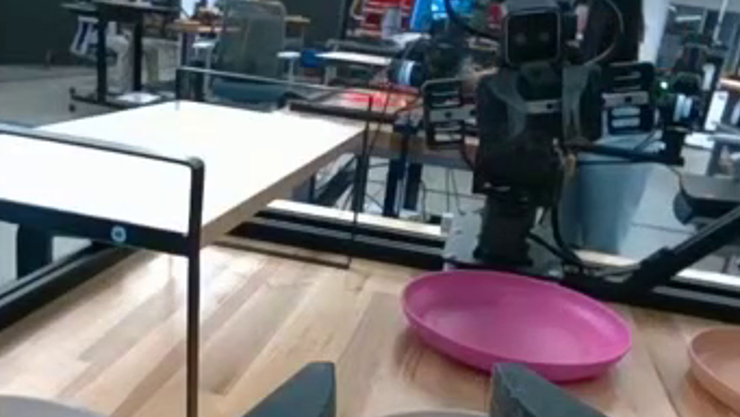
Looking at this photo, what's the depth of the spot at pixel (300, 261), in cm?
74.7 cm.
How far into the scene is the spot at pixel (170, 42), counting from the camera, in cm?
503.8 cm.
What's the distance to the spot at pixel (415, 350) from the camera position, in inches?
22.4 in.
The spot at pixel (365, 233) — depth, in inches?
32.6 in.
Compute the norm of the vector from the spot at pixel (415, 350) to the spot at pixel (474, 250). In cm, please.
22.1 cm.
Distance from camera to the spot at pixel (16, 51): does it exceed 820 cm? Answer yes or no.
No.
